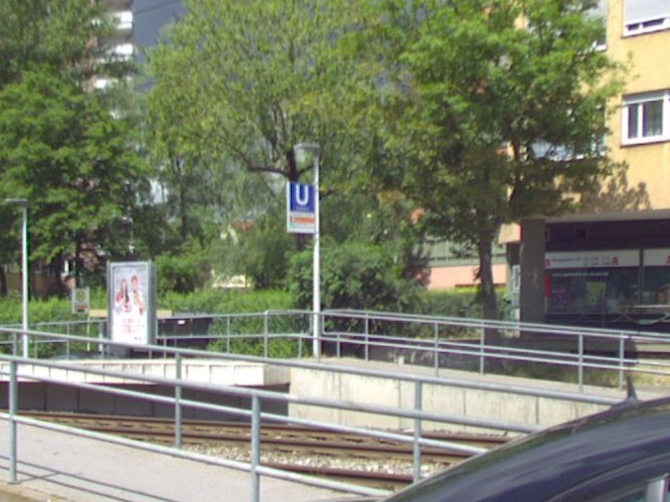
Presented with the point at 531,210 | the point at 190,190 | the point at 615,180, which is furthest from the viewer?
the point at 190,190

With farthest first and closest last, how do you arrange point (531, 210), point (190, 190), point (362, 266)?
point (190, 190)
point (362, 266)
point (531, 210)

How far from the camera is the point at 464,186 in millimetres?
25195

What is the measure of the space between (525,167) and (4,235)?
104 feet

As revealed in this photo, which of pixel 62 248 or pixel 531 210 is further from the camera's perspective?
pixel 62 248

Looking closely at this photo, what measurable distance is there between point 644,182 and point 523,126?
14.2 ft

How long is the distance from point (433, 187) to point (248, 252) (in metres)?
23.6

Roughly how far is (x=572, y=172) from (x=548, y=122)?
2.73 meters

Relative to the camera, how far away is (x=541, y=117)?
79.9 ft

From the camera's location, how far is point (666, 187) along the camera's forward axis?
88.1ft

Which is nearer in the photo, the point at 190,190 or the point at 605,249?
the point at 605,249

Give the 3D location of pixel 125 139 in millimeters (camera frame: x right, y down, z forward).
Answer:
(-11200, -5742, 53577)

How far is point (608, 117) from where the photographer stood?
27.9 m

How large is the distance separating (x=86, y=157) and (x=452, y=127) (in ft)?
94.4

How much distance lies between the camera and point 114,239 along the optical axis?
5147 centimetres

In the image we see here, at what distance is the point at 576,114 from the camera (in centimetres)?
2426

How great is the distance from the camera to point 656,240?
1199 inches

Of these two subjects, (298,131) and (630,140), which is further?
(298,131)

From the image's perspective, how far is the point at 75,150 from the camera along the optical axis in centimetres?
5130

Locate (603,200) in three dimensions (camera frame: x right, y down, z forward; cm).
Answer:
(709, -124, 2794)

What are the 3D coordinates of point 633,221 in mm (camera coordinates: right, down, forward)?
(8477, -775, 30085)

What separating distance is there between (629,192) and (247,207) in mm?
24349

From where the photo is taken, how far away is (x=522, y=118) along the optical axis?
24.3 metres
